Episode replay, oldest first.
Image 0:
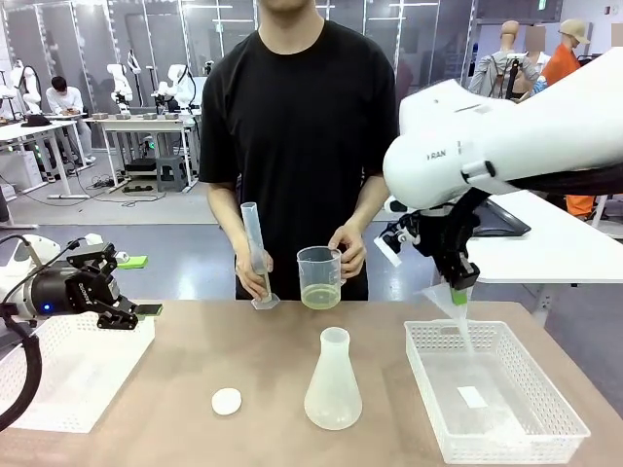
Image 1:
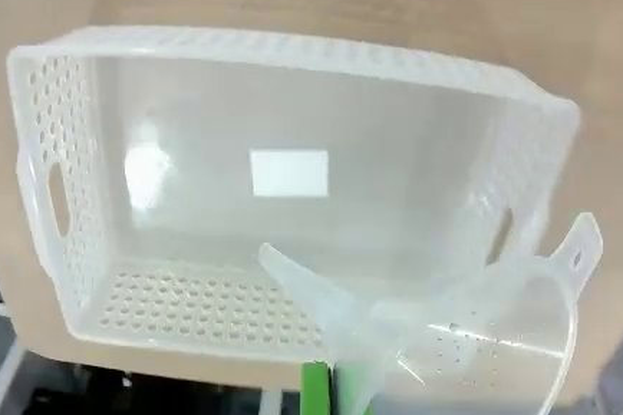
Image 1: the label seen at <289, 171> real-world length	51 mm
